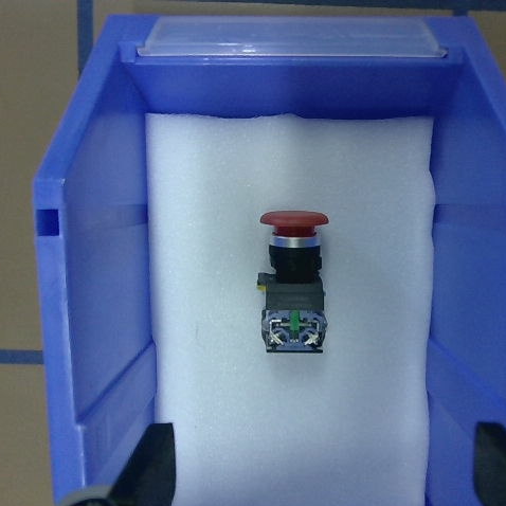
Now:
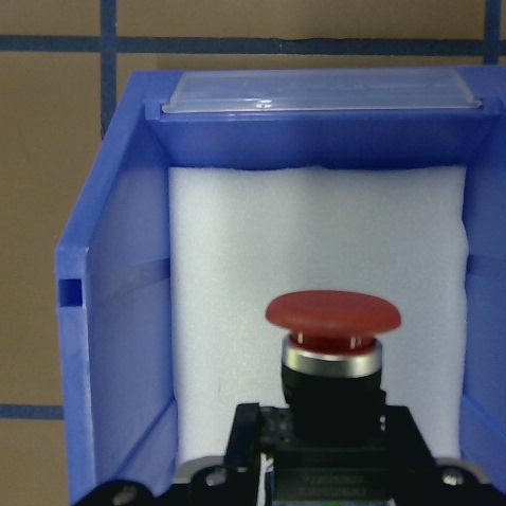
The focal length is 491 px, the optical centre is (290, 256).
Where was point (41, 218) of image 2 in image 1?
[19, 166]
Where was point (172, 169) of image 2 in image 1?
[148, 116]
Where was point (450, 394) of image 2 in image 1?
[416, 336]
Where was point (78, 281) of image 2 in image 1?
[55, 211]
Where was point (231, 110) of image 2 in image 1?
[205, 54]
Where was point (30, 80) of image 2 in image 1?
[4, 26]
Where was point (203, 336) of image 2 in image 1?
[180, 280]
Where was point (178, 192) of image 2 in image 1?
[154, 138]
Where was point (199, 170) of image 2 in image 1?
[175, 118]
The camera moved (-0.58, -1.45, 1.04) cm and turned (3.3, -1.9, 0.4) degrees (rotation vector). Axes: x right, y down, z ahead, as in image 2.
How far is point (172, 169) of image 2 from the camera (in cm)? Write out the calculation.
In image 1: (148, 116)
Lens distortion: small
Corrected for the turn = (148, 116) rotated by (-3.3, 1.9, -0.4) degrees = (167, 148)
Disparity in y = 148 - 169 = -21 px
Pixels from centre = 148 - 256 = -108 px
Depth = (focal length * move down - pixels from centre * move ahead) / disparity = (491 * (-1.45) - (-108) * 1.04) / (-21) = (-711.95 - (-112.32)) / (-21) = -599.63 / (-21) = 28.6 cm
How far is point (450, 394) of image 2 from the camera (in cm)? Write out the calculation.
In image 1: (416, 336)
Lens distortion: small
Corrected for the turn = (416, 336) rotated by (-3.3, 1.9, -0.4) degrees = (436, 365)
Disparity in y = 365 - 394 = -29 px
Pixels from centre = 365 - 256 = 109 px
Depth = (focal length * move down - pixels from centre * move ahead) / disparity = (491 * (-1.45) - 109 * 1.04) / (-29) = (-711.95 - 113.36) / (-29) = -825.31 / (-29) = 28.5 cm
